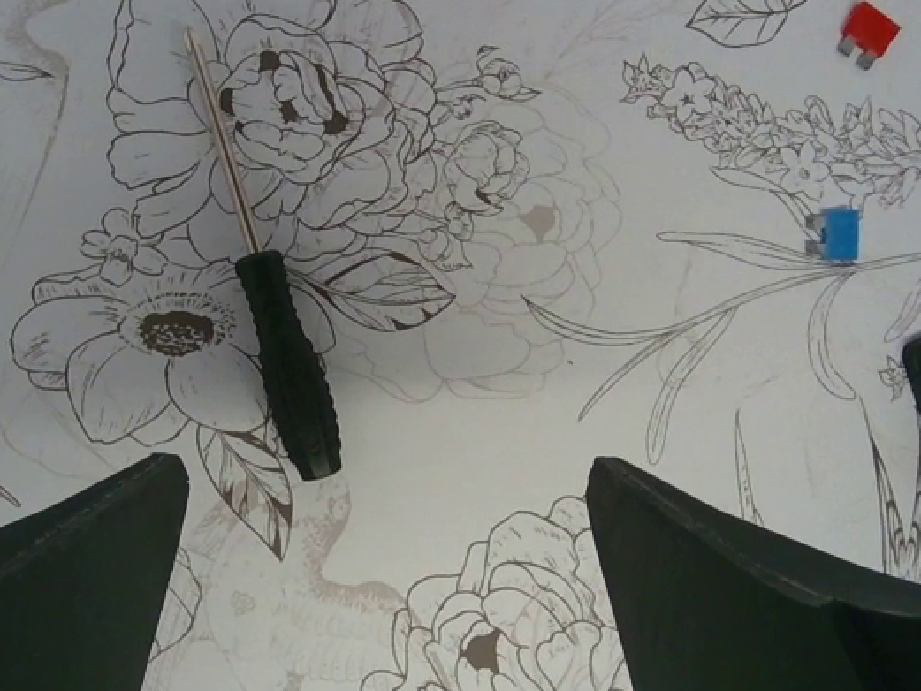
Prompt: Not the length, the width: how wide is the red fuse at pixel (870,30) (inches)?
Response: 0.7 in.

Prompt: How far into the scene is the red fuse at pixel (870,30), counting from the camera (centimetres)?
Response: 25.6 cm.

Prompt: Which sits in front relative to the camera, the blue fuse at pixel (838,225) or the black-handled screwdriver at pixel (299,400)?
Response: The black-handled screwdriver.

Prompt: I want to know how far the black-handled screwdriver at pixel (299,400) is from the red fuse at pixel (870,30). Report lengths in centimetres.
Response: 25.2 cm.

